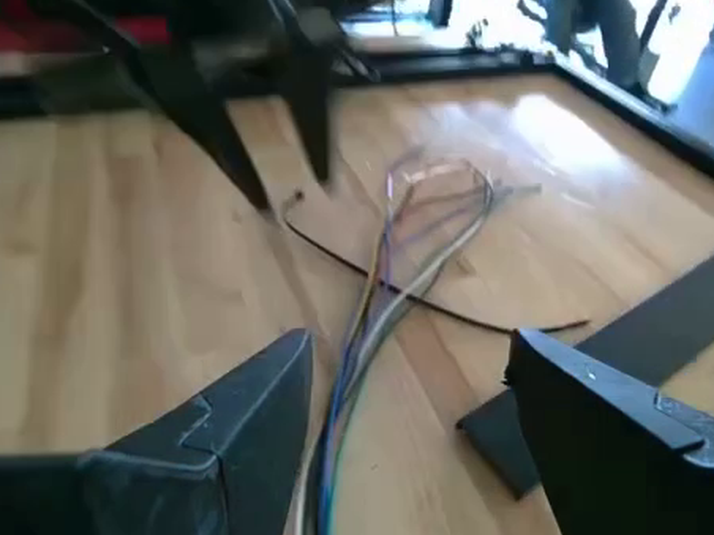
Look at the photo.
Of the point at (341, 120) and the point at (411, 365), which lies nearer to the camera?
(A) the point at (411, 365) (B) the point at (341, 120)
A
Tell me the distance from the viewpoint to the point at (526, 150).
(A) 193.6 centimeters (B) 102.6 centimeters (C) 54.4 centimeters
C
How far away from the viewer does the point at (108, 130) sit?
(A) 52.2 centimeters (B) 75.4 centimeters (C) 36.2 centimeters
A
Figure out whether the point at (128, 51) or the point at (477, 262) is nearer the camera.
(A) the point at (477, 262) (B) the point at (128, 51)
B
